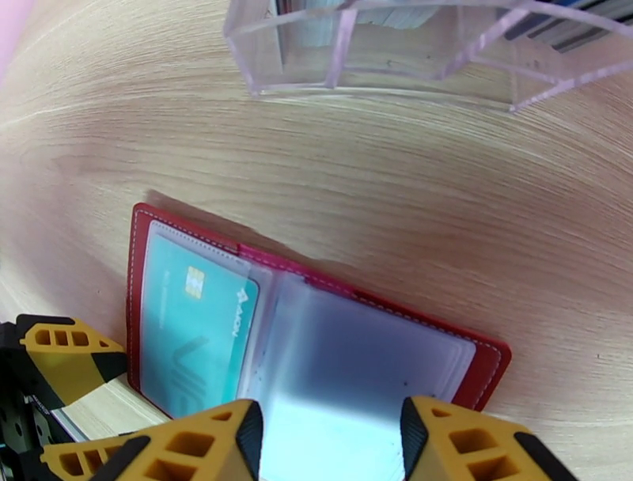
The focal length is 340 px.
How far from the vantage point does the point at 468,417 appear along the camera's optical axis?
72 mm

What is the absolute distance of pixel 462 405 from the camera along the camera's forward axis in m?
0.097

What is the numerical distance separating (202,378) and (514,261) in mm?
126

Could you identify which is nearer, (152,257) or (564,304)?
(564,304)

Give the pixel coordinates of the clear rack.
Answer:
(379, 54)

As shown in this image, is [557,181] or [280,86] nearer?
[557,181]

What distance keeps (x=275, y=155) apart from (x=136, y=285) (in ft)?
0.284

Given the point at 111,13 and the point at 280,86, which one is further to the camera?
the point at 111,13

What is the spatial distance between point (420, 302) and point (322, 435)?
0.062 m

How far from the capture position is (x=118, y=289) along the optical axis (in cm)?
14.7

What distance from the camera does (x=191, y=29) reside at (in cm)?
11.6

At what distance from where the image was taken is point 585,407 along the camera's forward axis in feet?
0.286

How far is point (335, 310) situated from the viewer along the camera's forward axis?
4.09 inches

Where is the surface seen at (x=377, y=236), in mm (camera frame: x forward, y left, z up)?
(105, -16, 4)

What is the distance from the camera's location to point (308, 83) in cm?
10.4

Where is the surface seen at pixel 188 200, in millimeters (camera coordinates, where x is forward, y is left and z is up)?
(125, 56, 19)

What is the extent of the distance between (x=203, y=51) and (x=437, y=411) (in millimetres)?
157

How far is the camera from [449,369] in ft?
0.313
